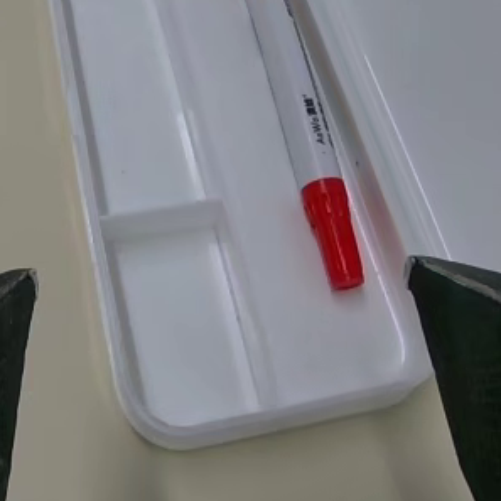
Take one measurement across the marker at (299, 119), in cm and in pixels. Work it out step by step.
Real size ≈ 1.3 cm
Endpoints: (281, 124), (322, 113)
Size in the image = √((322 - 281)² + (124 - 113)²) = 42 px
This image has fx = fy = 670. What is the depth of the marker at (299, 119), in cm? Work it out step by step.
Depth = focal length × real size / size in the image = 670 × 1.3 / 42 = 20.7 cm
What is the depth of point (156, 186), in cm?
20.7
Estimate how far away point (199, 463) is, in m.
0.171
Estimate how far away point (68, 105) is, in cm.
20.4
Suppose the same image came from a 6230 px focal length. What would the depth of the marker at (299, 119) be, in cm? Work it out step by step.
Depth = focal length × real size / size in the image = 6230 × 1.3 / 42 = 192.8 cm
